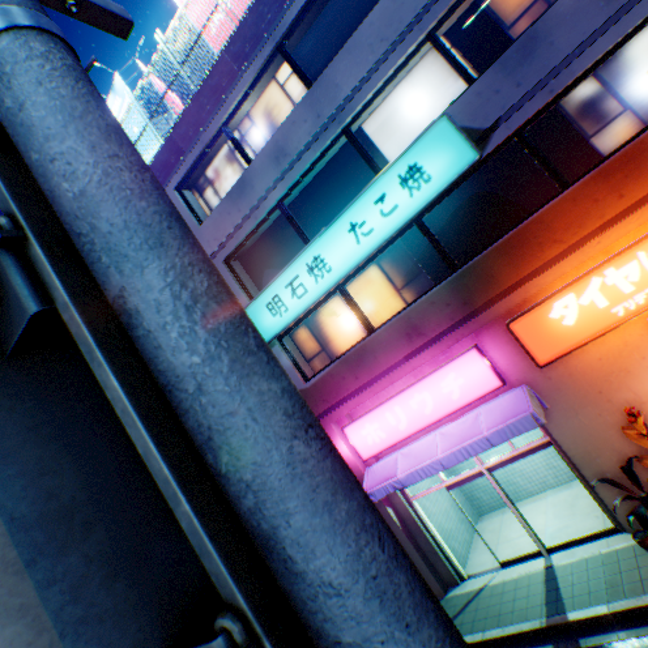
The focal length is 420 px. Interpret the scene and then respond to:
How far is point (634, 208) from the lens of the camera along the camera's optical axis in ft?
26.1

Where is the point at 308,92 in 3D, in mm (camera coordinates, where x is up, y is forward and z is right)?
(6038, 10534, -404)

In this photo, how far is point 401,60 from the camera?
9378 millimetres

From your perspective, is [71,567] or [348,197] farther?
[348,197]

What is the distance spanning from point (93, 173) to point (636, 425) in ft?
34.2

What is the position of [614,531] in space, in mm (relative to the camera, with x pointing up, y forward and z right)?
(-4618, 9790, 6516)

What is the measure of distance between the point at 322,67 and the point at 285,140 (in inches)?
85.0

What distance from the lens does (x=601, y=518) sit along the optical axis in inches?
413

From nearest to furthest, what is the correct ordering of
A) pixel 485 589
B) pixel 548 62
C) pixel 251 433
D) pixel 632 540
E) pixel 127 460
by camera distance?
pixel 251 433 → pixel 127 460 → pixel 548 62 → pixel 632 540 → pixel 485 589

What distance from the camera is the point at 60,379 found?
3.46 feet

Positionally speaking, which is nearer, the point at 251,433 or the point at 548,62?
the point at 251,433

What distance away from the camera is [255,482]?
665 millimetres

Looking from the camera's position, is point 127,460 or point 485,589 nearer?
point 127,460

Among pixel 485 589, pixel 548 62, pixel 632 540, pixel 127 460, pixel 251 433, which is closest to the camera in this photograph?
pixel 251 433

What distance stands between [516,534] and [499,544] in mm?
543

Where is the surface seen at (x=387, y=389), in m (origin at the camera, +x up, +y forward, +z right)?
(-1.81, 11.85, 1.75)

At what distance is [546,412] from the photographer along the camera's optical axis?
9.75 metres

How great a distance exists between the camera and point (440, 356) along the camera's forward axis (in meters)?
10.9

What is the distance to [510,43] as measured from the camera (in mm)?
8837

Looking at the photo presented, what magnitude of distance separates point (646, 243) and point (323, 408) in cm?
853

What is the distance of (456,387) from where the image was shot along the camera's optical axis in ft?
34.2

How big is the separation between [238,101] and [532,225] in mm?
8615

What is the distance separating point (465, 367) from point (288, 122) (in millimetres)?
7872
